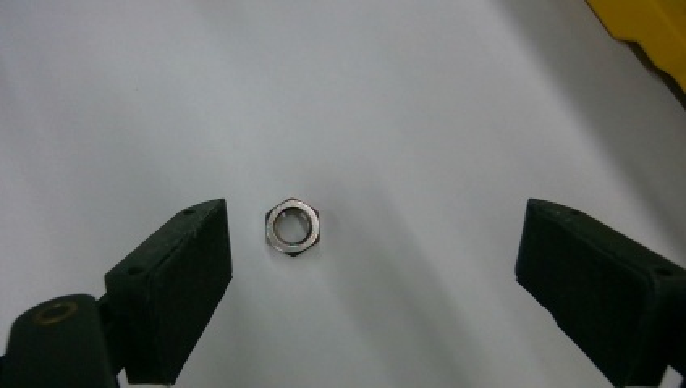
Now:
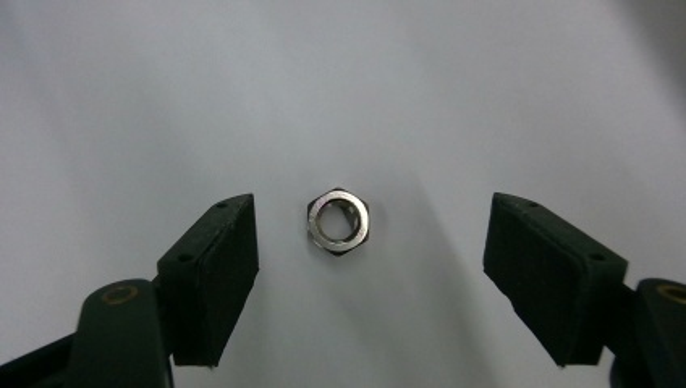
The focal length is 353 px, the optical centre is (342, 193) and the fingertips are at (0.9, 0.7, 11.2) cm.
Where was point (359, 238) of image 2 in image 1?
[311, 240]
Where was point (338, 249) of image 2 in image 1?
[294, 251]
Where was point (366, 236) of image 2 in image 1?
[317, 238]
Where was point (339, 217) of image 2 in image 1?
[294, 223]
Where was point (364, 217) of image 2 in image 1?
[315, 222]
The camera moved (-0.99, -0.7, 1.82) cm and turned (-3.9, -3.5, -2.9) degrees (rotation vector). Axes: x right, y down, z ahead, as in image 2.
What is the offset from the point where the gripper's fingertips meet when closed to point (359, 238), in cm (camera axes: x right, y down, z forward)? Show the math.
Match in image 1: (311, 240)
Lens distortion: small
With the camera's turn undone = (311, 240) rotated by (3.9, 3.5, 2.9) degrees = (331, 215)
Shift in x = 331 − 359 = -28 px
Pixels from centre = 331 − 342 = -11 px
Depth = (focal length × move right − pixels from centre × move ahead) ÷ shift = (353 × (-0.99) − (-11) × 1.82) ÷ (-28) = (-349.47 − (-20.02)) ÷ (-28) = -329.45 ÷ (-28) = 11.8 cm
Right of the camera = (x − centre x) × depth ÷ focal length = (359 − 342) × 11.8 ÷ 353 = 0.6 cm
Down from the camera = (y − centre y) × depth ÷ focal length = (238 − 193) × 11.8 ÷ 353 = 1.5 cm
Offset = (right, down, depth) − fingertips = (0.6, 1.5, 11.8) − (0.9, 0.7, 11.2) = (-0.3, 0.8, 0.6) cm
Between the fingers? yes
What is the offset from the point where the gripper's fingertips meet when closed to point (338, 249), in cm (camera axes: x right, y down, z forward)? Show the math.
Match in image 1: (294, 251)
Lens distortion: small
With the camera's turn undone = (294, 251) rotated by (3.9, 3.5, 2.9) degrees = (314, 224)
Shift in y = 224 − 249 = -25 px
Pixels from centre = 224 − 193 = 31 px
Depth = (focal length × move down − pixels from centre × move ahead) ÷ shift = (353 × (-0.7) − 31 × 1.82) ÷ (-25) = (-247.1 − 56.42) ÷ (-25) = -303.52 ÷ (-25) = 12.1 cm
Right of the camera = (x − centre x) × depth ÷ focal length = (338 − 342) × 12.1 ÷ 353 = -0.1 cm
Down from the camera = (y − centre y) × depth ÷ focal length = (249 − 193) × 12.1 ÷ 353 = 1.9 cm
Offset = (right, down, depth) − fingertips = (-0.1, 1.9, 12.1) − (0.9, 0.7, 11.2) = (-1.0, 1.2, 0.9) cm
Between the fingers? maybe
